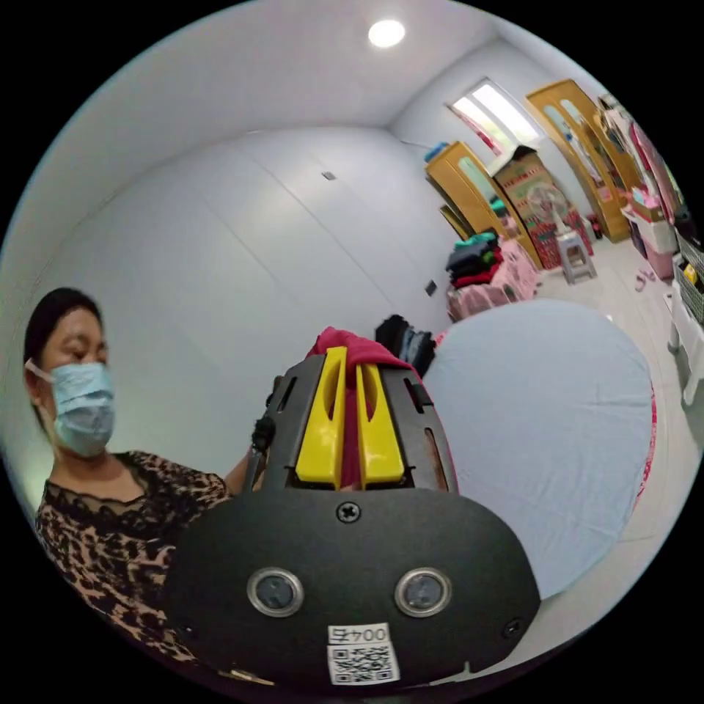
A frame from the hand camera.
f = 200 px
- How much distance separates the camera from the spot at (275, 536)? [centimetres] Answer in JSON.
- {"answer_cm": 3.8}
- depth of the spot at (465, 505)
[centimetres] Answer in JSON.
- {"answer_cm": 4.3}
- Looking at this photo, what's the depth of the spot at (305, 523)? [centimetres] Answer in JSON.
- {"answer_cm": 4.2}
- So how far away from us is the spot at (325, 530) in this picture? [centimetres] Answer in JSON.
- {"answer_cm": 4.0}
